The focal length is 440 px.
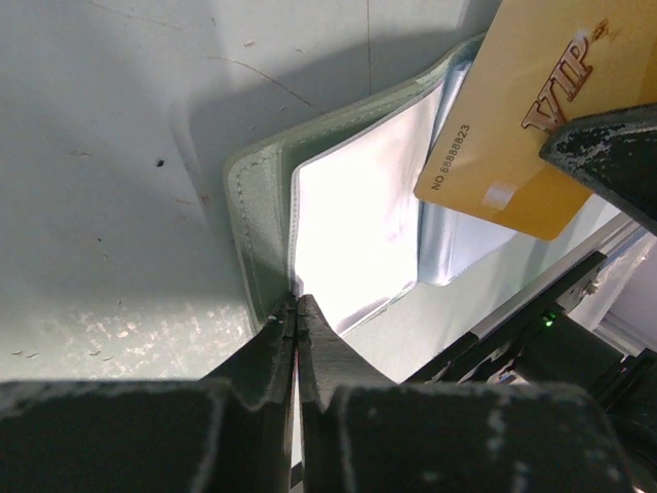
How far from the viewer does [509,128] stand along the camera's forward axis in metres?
0.141

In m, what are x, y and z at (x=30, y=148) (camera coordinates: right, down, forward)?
(-0.054, -0.018, 0.076)

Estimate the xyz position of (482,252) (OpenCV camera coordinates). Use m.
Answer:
(0.069, 0.003, 0.205)

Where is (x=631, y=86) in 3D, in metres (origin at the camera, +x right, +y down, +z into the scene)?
(0.085, -0.045, 0.129)

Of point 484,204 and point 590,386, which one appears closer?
point 484,204

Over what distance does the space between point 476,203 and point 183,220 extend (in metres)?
0.101

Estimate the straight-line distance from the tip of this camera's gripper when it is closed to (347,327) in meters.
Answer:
0.041

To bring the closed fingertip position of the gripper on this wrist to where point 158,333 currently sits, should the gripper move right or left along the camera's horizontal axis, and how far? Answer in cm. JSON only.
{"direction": "left", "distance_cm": 3.7}

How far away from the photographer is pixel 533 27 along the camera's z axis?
0.410 feet

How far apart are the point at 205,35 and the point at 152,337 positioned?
3.17 inches

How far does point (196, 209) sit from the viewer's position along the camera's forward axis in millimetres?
107

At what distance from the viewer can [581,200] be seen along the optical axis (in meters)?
0.154

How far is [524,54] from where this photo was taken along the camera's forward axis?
12.9 centimetres

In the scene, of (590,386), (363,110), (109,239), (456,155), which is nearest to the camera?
(109,239)

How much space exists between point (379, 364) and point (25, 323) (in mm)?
179

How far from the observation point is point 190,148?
0.317ft

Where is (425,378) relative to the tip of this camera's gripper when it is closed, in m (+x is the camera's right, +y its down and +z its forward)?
(0.076, 0.069, 0.152)

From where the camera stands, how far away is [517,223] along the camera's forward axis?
6.33 inches

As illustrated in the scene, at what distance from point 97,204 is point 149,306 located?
35 mm

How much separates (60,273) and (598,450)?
0.099 meters

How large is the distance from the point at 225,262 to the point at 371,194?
2.00 inches

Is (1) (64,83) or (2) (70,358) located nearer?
(1) (64,83)

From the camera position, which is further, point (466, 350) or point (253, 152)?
point (466, 350)

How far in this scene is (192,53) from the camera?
8.5cm

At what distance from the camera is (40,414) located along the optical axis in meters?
0.031

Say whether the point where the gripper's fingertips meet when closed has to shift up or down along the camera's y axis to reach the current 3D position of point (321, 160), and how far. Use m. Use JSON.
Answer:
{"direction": "up", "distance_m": 0.042}

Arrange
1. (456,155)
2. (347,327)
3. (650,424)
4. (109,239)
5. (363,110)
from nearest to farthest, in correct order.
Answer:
(109,239) → (363,110) → (456,155) → (347,327) → (650,424)
